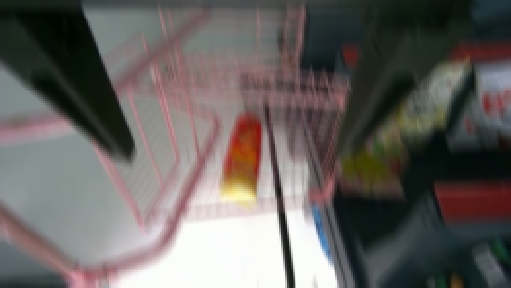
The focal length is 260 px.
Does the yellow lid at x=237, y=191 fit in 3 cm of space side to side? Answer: no
